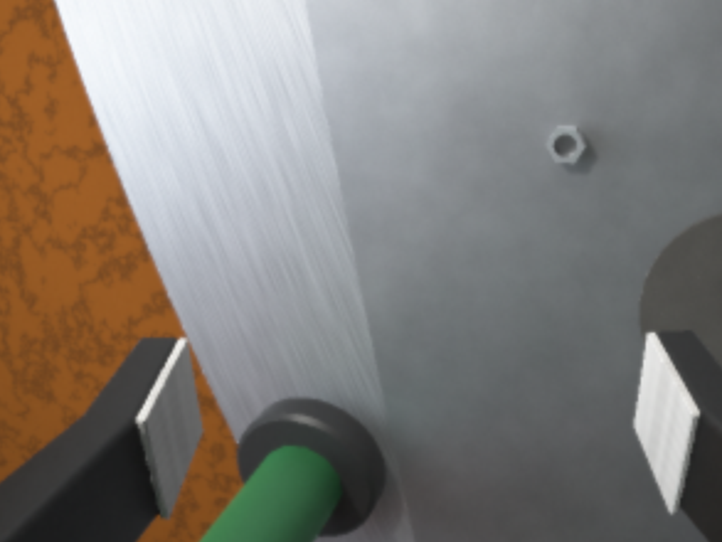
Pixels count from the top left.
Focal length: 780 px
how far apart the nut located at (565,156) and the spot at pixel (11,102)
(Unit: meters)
1.384 m

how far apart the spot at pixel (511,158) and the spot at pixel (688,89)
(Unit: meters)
0.091 m

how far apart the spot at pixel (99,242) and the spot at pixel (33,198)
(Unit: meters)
0.186 m

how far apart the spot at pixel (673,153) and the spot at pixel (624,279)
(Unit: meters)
0.067 m

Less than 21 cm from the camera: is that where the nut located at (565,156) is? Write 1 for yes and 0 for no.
0

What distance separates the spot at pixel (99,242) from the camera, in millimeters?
1468 mm

